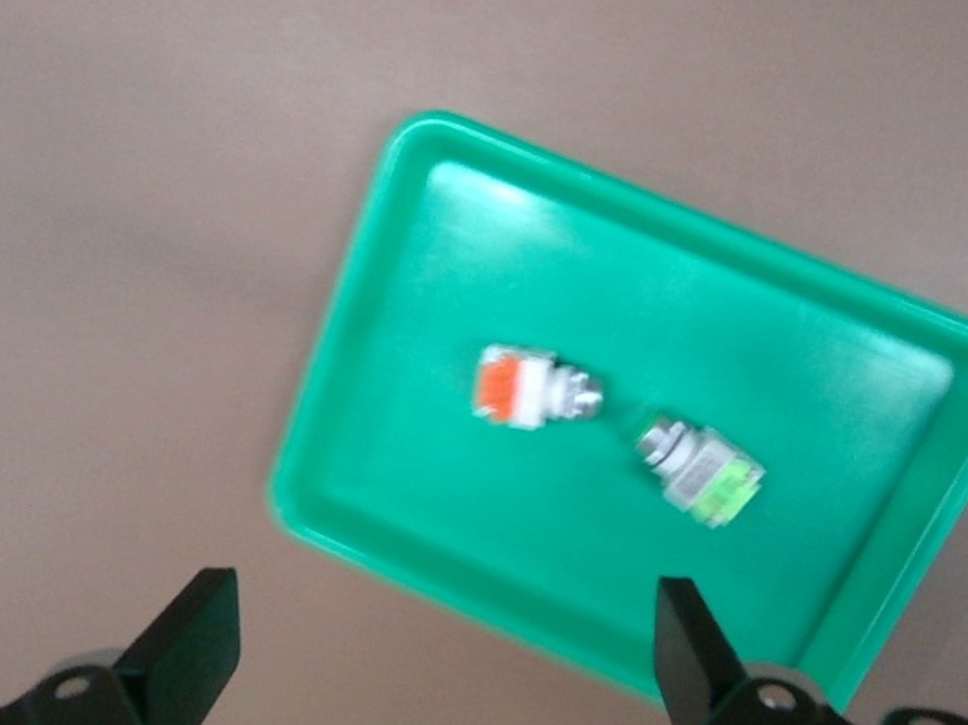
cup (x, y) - no cup in this image
green tray in frame - 1
